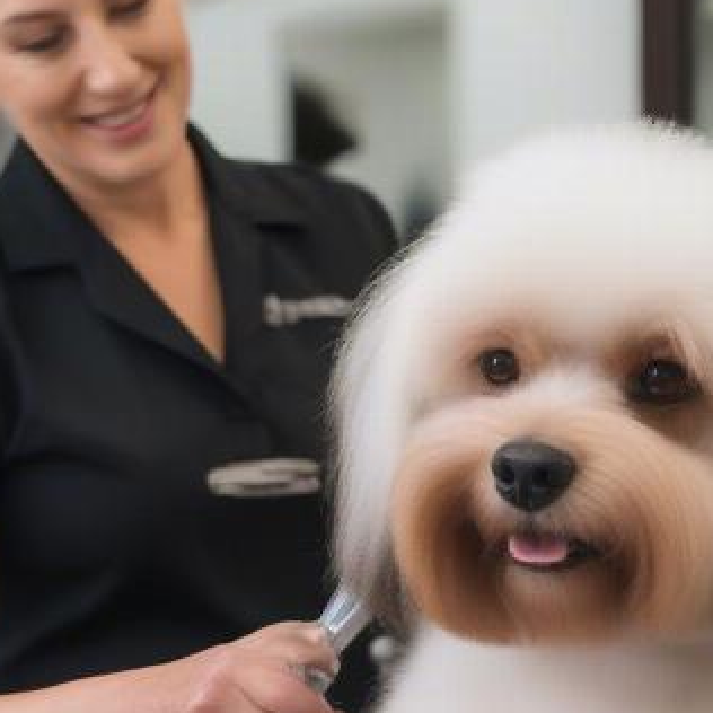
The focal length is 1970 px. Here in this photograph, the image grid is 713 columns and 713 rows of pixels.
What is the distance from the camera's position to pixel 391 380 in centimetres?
104

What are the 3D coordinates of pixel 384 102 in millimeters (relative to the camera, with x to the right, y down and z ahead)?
(40, -362, 2822)

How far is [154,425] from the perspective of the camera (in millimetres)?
1379

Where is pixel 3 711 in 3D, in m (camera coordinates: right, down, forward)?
(-0.21, 0.21, 1.16)

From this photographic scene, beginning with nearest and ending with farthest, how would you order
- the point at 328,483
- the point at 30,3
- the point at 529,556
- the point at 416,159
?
the point at 529,556
the point at 328,483
the point at 30,3
the point at 416,159

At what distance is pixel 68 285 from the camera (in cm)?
142

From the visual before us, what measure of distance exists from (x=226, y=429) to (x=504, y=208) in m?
0.46

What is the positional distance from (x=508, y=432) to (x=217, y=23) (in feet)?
7.21

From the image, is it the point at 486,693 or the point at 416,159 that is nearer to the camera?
the point at 486,693

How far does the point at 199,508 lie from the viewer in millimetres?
1376

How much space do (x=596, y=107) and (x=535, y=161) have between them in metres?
1.58

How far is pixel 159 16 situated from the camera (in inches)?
58.4

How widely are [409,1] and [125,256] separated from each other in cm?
147

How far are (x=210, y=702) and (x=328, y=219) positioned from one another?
0.69 m

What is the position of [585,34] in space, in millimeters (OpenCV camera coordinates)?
(301, -422, 2593)

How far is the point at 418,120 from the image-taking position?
2.76m

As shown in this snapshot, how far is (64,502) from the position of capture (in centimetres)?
136

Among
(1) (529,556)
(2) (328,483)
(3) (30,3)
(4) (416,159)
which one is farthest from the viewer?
(4) (416,159)

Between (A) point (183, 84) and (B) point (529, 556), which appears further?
(A) point (183, 84)

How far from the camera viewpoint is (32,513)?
4.48 ft

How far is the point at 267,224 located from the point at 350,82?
1.34 metres

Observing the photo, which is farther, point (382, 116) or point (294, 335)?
point (382, 116)

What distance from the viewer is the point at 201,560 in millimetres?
1379
